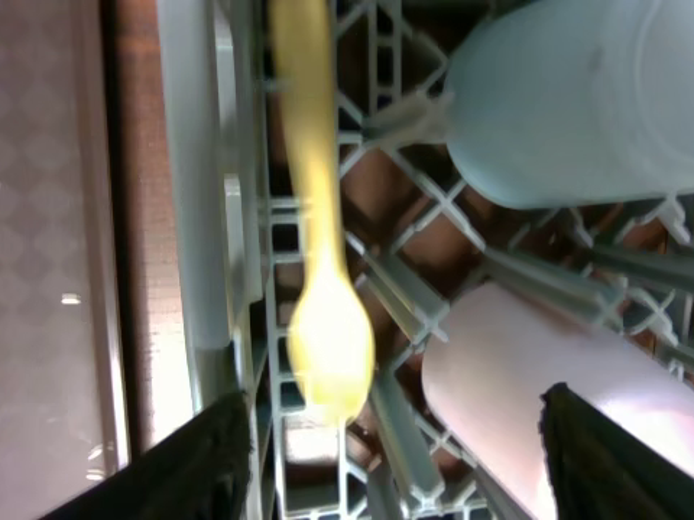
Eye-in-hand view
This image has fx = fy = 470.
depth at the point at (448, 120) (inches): 7
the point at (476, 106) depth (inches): 6
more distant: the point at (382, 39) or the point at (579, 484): point at (382, 39)
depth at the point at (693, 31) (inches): 4
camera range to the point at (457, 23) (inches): 7
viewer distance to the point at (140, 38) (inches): 7
